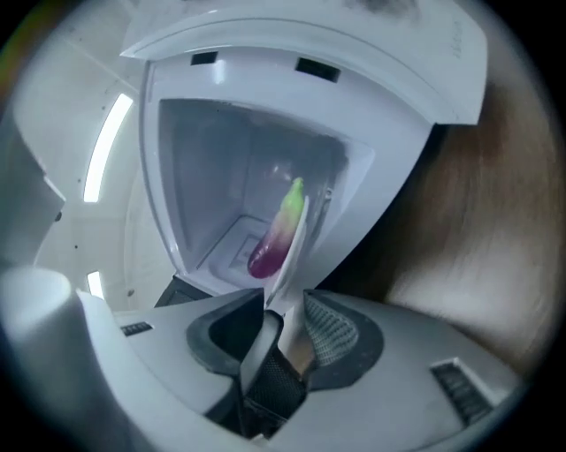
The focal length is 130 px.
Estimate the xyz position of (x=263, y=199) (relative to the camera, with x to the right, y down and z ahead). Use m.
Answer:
(-0.058, -0.064, 0.364)

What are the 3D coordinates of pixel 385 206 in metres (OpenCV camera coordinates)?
(0.085, -0.014, 0.096)

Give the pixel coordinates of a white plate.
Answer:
[289, 260]

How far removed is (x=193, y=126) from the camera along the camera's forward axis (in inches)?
4.73

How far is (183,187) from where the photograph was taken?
0.144 metres

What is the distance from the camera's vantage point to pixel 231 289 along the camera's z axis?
0.695 ft

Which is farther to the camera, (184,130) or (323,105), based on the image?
(184,130)

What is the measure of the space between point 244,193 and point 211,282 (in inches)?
9.01

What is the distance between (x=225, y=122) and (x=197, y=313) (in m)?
0.218

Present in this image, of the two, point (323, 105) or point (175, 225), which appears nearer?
point (323, 105)

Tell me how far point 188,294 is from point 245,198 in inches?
10.38

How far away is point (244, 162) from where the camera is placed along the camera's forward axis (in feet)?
0.912

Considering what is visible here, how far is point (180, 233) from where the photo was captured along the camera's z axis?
0.162m

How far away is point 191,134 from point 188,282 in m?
0.247

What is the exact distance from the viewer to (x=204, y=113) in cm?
12.3

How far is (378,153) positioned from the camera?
0.077 meters

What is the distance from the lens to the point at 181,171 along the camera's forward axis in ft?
0.437
